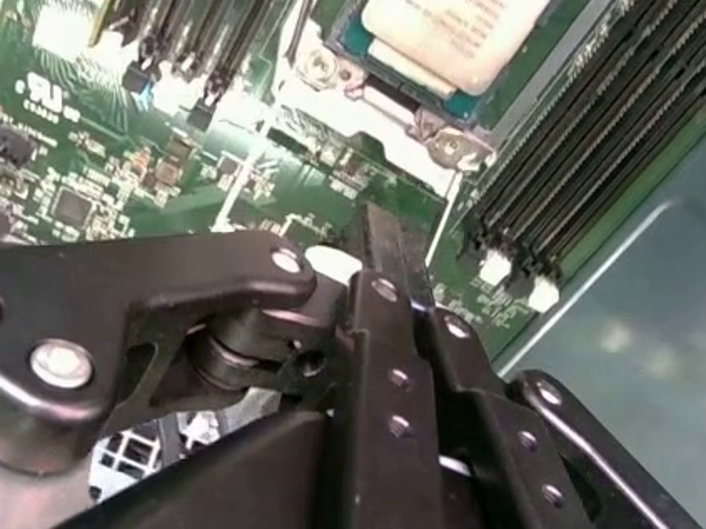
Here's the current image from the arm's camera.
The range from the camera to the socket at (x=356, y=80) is 200 millimetres.
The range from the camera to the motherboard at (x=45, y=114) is 208 millimetres.
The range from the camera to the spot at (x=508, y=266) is 216 millimetres.
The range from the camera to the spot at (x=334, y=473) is 73 millimetres.
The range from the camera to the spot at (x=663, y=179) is 218 millimetres.
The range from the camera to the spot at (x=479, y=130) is 209 millimetres.
